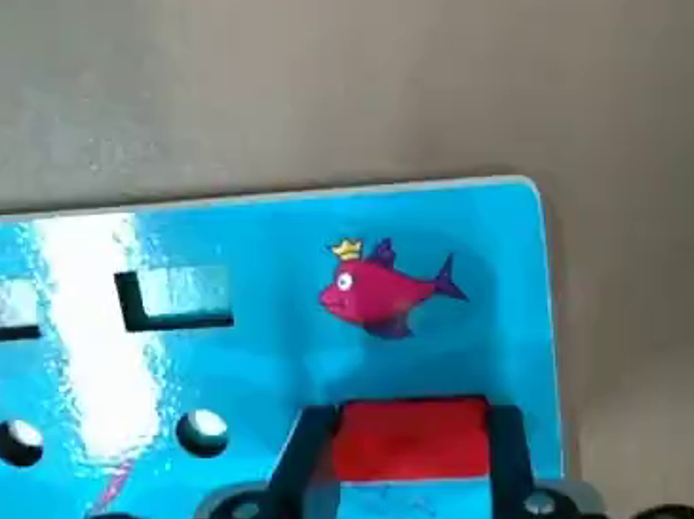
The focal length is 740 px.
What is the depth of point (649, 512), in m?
0.11
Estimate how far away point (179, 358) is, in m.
0.16
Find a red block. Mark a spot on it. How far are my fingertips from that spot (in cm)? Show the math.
Where the fingertips would meet: at (416, 438), depth ≈ 15.6 cm
Red block: at (413, 440), depth ≈ 14.9 cm
Forward = object depth − fingertip depth = 14.9 − 15.6 = -0.7 cm
Right of the fingertips ≈ 0.0 cm
Down from the fingertips ≈ -0.2 cm
Straight-line distance = √(forward² + right² + down²) = √((-0.7)² + 0.0² + (-0.2)²) = 0.7 cm
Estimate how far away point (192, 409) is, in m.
0.17
